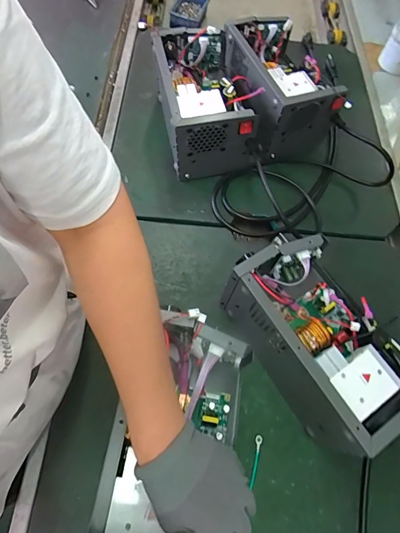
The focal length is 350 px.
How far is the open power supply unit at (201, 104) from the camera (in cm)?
70.6
